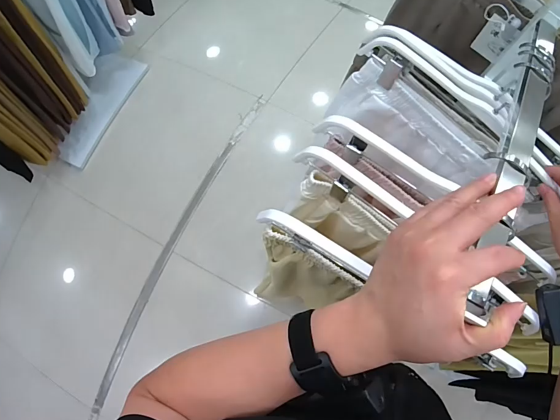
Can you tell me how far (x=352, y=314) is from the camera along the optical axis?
282 mm

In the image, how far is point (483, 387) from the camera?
111.4 centimetres

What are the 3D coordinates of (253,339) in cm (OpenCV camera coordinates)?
(-2.4, 11.1, 31.3)

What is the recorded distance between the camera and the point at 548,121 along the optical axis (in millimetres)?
469

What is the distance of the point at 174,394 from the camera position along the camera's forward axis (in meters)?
0.306

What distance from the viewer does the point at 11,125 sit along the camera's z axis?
110.0 cm

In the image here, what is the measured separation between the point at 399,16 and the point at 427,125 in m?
0.225

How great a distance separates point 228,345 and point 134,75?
1.737 metres

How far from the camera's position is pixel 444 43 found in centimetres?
53.6

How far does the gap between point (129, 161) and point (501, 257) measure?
1.635 m

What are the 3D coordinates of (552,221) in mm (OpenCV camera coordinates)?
(321, 2, 363)

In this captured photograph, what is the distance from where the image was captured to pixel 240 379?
29.0 centimetres

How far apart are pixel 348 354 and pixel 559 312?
0.862 ft

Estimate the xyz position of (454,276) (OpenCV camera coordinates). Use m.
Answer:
(0.114, 0.041, 0.224)

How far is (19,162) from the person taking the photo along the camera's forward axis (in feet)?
4.103

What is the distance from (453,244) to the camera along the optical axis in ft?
0.781
